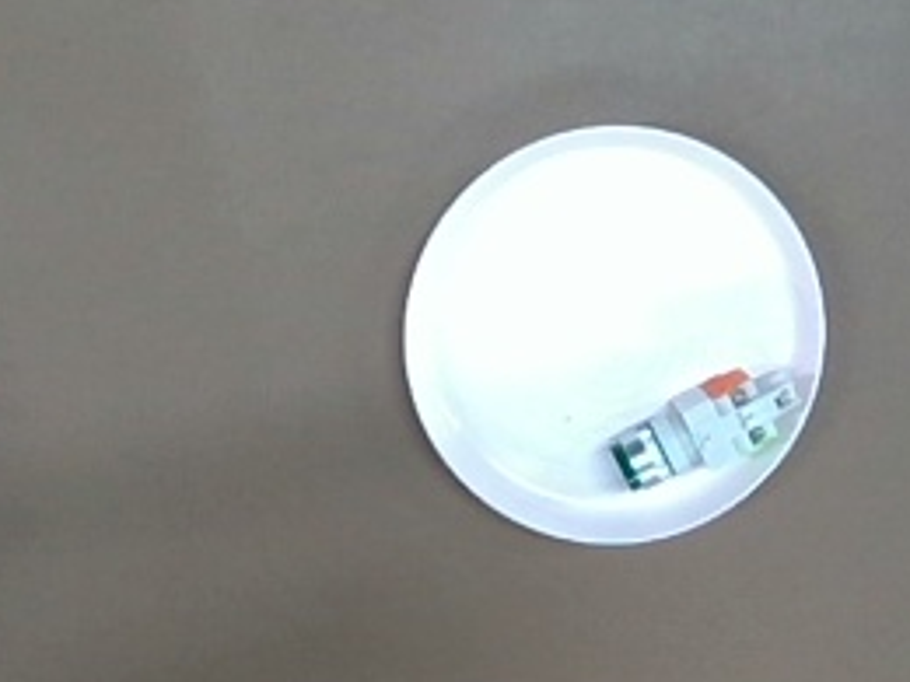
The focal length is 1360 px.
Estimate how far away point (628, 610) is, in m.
0.636
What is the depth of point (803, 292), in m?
0.597
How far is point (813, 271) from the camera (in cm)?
59.3
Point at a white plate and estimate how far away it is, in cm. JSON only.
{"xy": [614, 267], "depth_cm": 60.2}
